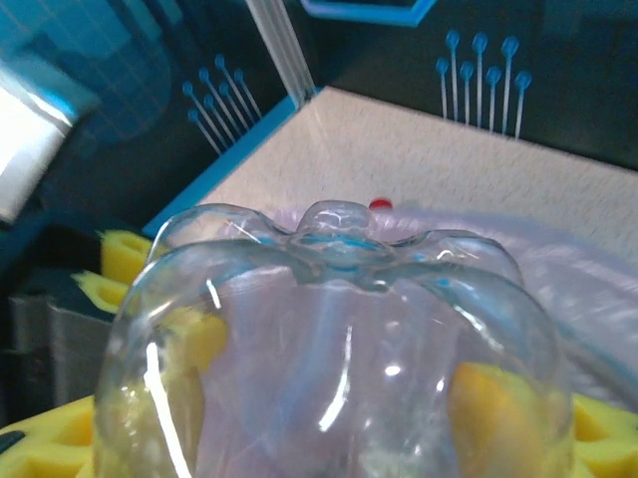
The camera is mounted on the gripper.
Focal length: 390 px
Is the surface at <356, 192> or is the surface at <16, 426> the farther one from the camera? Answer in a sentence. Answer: Comparing the surface at <356, 192> with the surface at <16, 426>, the object at greater depth is the surface at <356, 192>.
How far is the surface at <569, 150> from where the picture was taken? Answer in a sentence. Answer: The estimated depth of the surface at <569, 150> from the camera is 47.4 centimeters.
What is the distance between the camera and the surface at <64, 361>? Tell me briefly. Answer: The surface at <64, 361> sits 12.8 centimeters from the camera.
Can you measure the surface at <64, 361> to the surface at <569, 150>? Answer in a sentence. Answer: The surface at <569, 150> lies at a distance from the surface at <64, 361> of about 54.3 centimeters.
